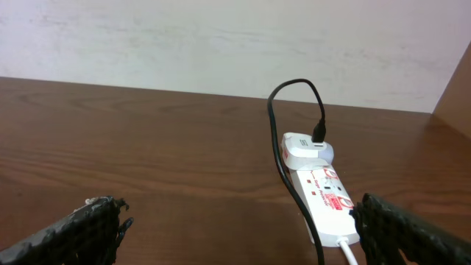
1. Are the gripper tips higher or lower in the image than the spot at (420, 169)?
lower
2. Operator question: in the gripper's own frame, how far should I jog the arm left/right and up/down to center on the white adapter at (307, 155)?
4.1 in right; 4.0 in down
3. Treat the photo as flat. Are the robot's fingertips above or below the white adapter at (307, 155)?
below
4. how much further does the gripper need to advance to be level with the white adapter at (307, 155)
8.8 in
